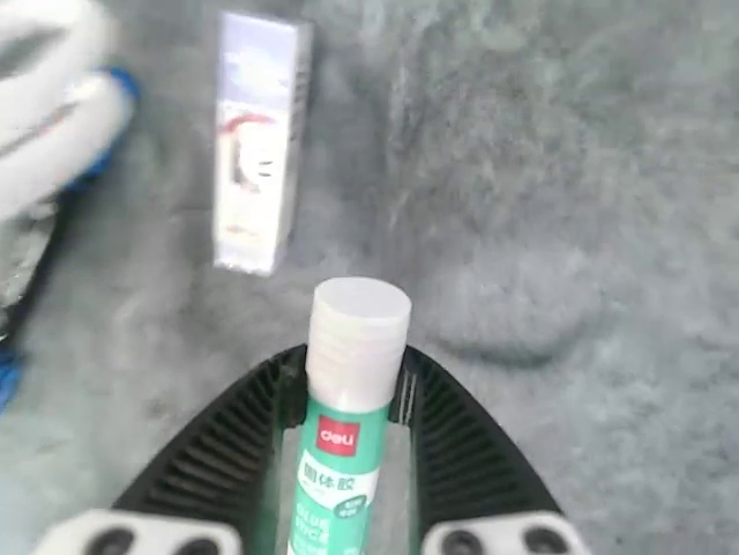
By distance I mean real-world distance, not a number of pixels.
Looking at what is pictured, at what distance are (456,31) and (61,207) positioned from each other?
0.377ft

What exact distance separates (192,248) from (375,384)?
0.231 feet

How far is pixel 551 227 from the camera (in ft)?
0.476

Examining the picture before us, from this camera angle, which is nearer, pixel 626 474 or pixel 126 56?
pixel 126 56

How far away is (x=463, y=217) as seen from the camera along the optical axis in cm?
14.4

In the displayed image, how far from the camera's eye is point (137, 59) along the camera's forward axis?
4.99 inches

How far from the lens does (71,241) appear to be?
0.149 metres

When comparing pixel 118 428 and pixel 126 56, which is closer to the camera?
pixel 126 56

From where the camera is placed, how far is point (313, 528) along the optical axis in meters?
0.125

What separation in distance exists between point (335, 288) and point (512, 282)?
0.059 metres

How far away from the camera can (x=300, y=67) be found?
11.9cm

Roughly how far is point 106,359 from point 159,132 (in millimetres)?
78

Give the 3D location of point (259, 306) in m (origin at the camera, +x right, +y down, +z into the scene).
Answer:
(-0.037, 0.009, 0.158)

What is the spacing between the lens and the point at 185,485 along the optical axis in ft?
0.279

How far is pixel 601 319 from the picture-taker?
0.158 metres

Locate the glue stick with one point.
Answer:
[349, 452]

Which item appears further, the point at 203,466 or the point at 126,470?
the point at 126,470

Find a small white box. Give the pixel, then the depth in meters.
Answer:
(260,132), 0.123 meters

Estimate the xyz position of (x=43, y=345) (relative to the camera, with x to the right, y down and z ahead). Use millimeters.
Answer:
(-107, 21, 166)
